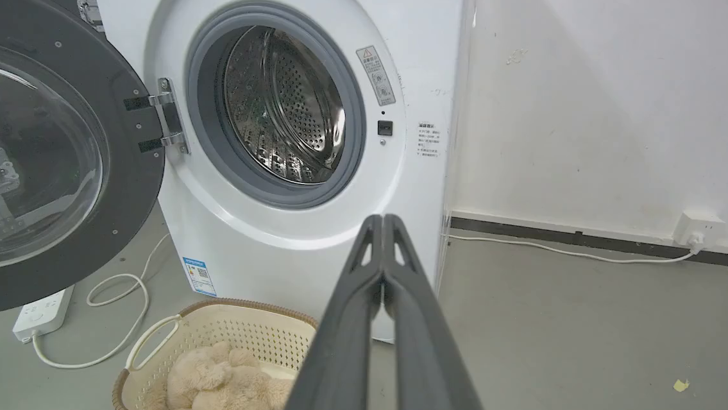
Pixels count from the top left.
1. I need the actual distance from the surface at (x=248, y=70) to the power strip seen at (x=44, y=310), not the on-screen one. Use a full sentence.
The distance of the surface at (x=248, y=70) from the power strip seen at (x=44, y=310) is about 79.7cm.
2. Does the power strip seen at (x=44, y=310) appear deeper in the image than the surface at (x=248, y=70)?
Yes.
3. Tell me if the surface at (x=500, y=208) is nearer to the camera than 60cm.
No.
4. I need to know if the surface at (x=120, y=18) is closer than 30cm to the camera.
No.
5. Depth reading at the surface at (x=33, y=35)? Use a full sentence.
The camera sees the surface at (x=33, y=35) at a depth of 41.4cm.
6. Is the surface at (x=245, y=30) more distant from the camera than 110cm?
No.
7. Camera distance of the surface at (x=621, y=409)? Use a full sentence.
From the lens, the surface at (x=621, y=409) is about 54.1cm away.
8. What is the distance between the camera and the surface at (x=29, y=45)? Use a full sentence.
In camera coordinates, the surface at (x=29, y=45) has a depth of 41.4cm.
